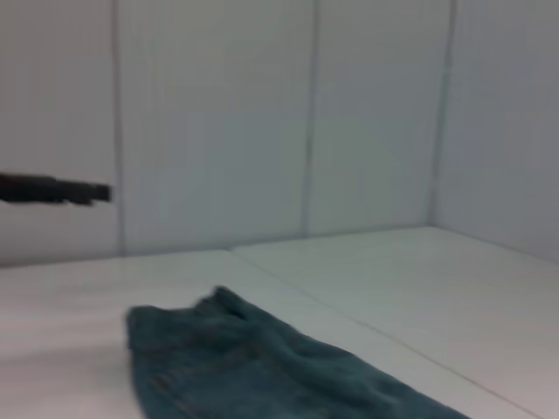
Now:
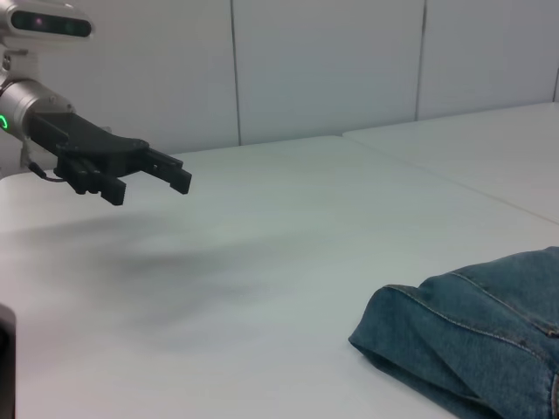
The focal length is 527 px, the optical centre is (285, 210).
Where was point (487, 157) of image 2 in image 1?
[367, 280]
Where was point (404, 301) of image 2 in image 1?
out of view
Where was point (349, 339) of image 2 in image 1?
out of view
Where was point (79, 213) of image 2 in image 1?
out of view
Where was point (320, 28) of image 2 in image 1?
[213, 145]
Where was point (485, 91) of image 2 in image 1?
[369, 213]
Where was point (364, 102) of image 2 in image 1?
[254, 217]
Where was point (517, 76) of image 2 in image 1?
[398, 201]
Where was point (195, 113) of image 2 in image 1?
[72, 221]
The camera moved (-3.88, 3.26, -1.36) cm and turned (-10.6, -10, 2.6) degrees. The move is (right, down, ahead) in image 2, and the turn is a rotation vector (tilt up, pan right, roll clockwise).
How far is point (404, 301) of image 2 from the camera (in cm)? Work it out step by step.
Match in image 1: out of view, so can't triangulate
Estimated depth ≈ 39.7 cm
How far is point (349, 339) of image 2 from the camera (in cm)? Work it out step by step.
Match in image 1: out of view, so can't triangulate
Estimated depth ≈ 40.6 cm
